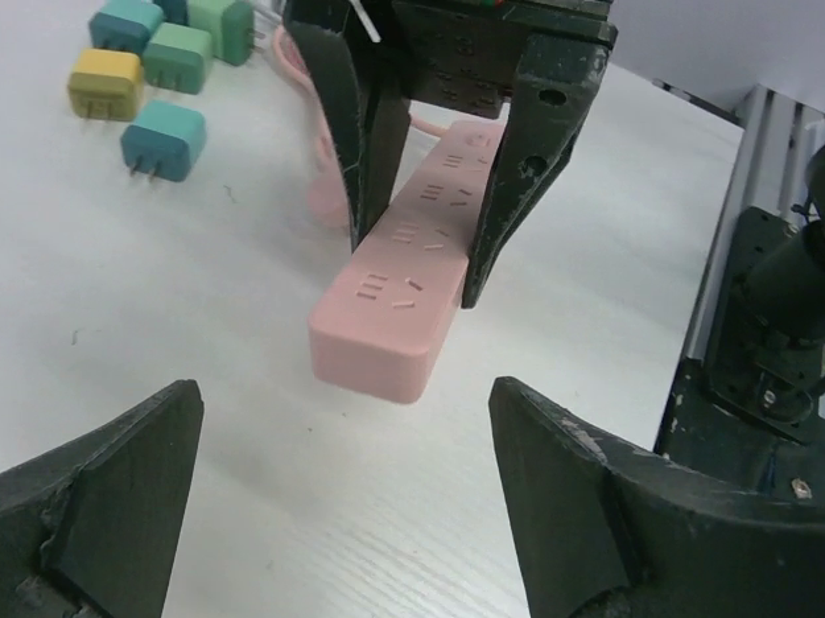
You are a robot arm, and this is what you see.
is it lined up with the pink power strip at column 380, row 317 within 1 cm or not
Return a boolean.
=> False
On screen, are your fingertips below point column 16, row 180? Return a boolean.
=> True
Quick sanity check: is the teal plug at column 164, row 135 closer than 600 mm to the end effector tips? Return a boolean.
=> True
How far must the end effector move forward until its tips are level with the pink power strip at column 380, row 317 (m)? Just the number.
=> 0.043
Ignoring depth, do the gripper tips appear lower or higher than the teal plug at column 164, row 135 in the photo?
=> Lower
